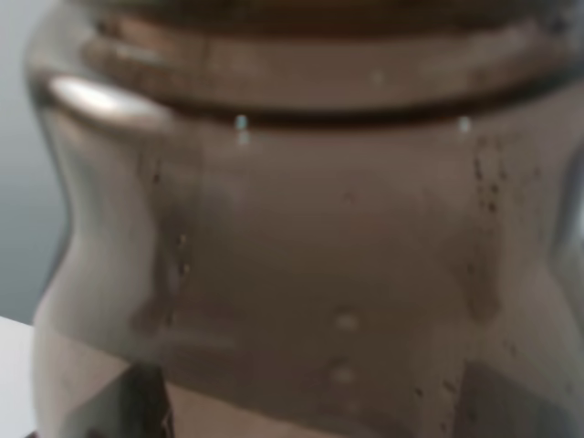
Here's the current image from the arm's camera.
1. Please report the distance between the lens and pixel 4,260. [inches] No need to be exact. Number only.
20
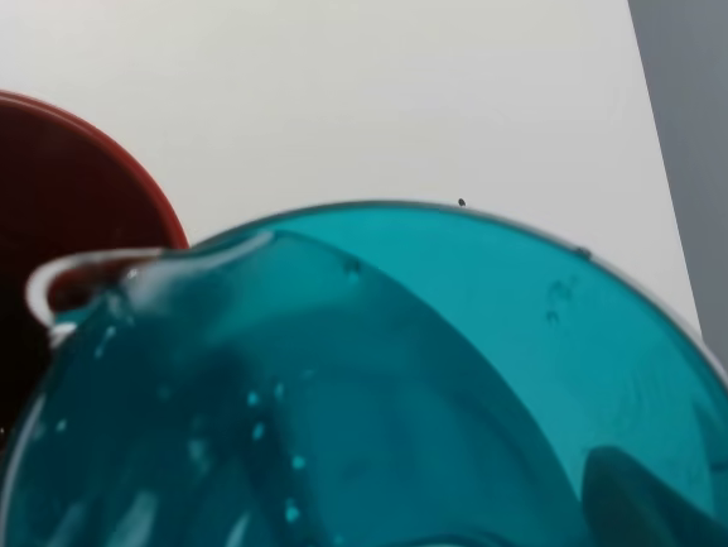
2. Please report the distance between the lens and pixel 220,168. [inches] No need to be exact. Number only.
11
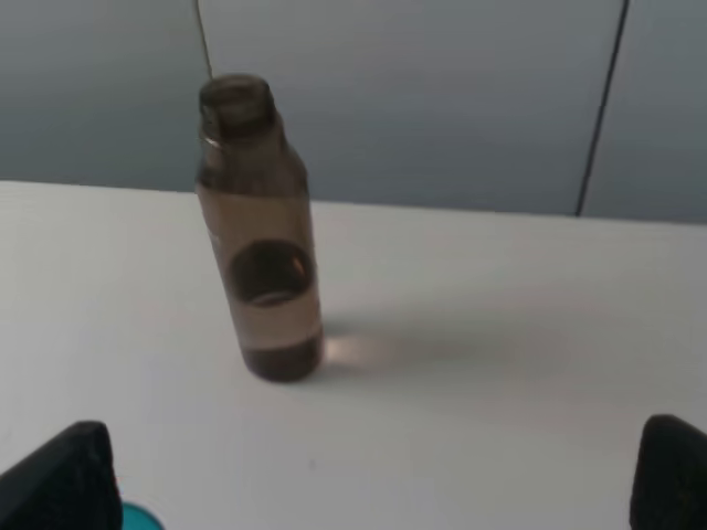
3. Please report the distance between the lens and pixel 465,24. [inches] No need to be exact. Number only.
24
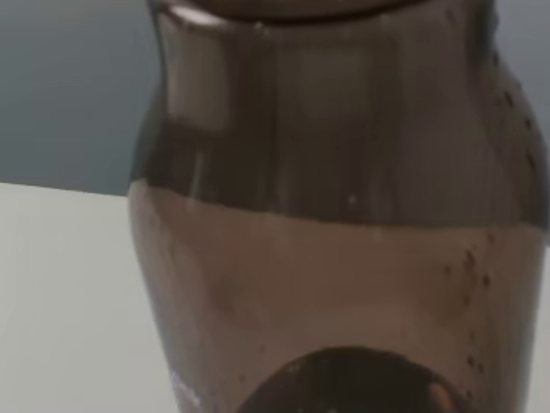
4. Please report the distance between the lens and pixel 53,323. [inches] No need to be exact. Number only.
13
